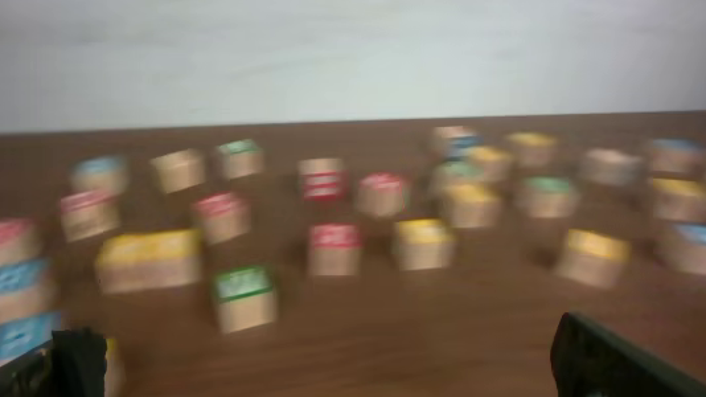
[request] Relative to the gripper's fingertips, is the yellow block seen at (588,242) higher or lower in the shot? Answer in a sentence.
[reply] In the shot, the yellow block seen at (588,242) appears higher than the gripper's fingertips.
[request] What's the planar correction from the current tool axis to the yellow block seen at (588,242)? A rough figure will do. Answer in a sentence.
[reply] It's 239 mm to the right and 128 mm down in the gripper's frame.
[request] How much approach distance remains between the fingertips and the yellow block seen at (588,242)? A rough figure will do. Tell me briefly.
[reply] The yellow block seen at (588,242): 247 mm.
